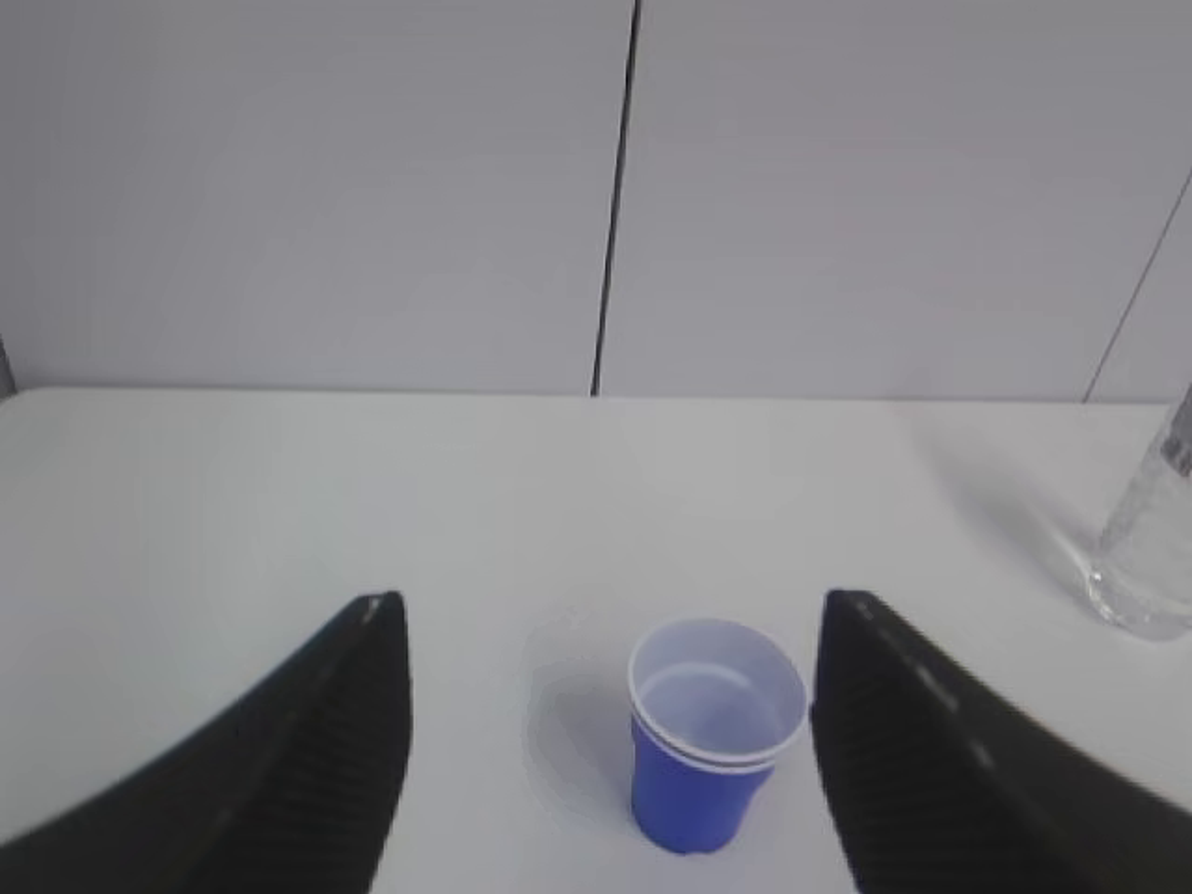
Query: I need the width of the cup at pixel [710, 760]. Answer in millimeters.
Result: The real-world width of the cup at pixel [710, 760] is close to 63 mm.
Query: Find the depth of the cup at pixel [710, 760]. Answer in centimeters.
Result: From the lens, the cup at pixel [710, 760] is about 33.7 cm away.
